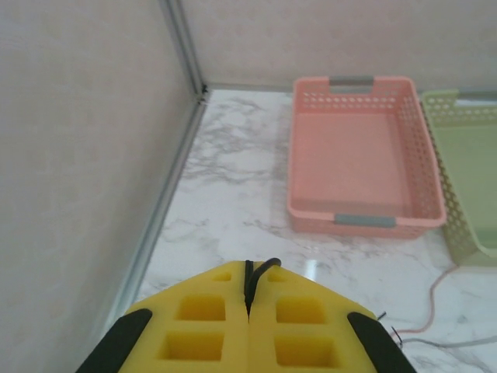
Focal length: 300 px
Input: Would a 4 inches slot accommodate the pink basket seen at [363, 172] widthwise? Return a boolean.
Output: False
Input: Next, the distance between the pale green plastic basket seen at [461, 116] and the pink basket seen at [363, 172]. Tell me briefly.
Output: roughly 8.3 inches
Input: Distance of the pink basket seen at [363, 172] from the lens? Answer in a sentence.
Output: The camera is 21.0 inches from the pink basket seen at [363, 172].
